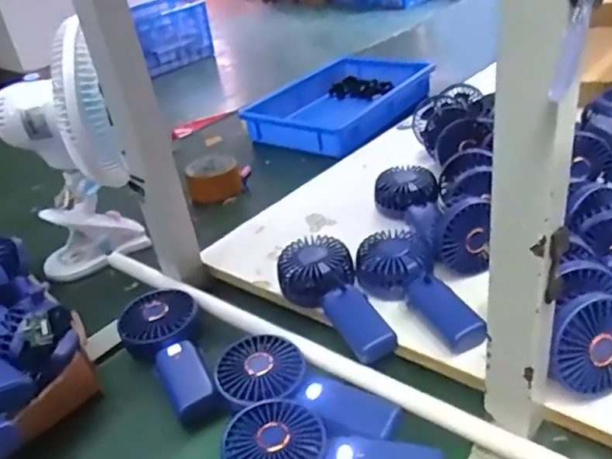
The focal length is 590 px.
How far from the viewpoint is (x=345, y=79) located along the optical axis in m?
1.288

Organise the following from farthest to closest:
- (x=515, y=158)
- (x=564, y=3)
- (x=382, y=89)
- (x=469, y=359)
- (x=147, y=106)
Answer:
(x=382, y=89) → (x=147, y=106) → (x=469, y=359) → (x=515, y=158) → (x=564, y=3)

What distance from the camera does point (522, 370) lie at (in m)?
0.440

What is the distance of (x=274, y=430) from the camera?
0.502 meters

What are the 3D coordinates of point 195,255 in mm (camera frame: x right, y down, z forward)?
(-134, 32, 725)

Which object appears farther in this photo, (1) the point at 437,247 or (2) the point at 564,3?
(1) the point at 437,247

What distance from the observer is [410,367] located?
58.3cm

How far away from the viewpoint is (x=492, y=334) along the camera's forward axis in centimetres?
44.7

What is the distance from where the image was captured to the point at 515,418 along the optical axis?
0.478 metres

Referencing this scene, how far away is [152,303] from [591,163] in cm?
56.1

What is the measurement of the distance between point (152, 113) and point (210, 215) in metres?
0.362

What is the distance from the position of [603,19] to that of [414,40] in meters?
0.460

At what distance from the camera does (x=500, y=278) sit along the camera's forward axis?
41.8 centimetres

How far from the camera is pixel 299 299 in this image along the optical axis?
643 millimetres

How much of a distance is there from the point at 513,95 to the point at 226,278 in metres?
0.478

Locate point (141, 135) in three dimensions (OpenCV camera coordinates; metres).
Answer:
(-0.176, -0.100, 0.639)

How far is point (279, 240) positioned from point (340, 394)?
27.5 centimetres

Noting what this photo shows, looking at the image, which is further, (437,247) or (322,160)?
(322,160)

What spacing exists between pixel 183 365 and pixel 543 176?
41.3 centimetres

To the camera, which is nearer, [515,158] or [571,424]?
[515,158]

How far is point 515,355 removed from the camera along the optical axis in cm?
43.9

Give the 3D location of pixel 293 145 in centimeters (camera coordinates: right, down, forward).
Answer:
(-2.2, -15.1, 106.3)

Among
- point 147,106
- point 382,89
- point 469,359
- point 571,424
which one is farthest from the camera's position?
point 382,89
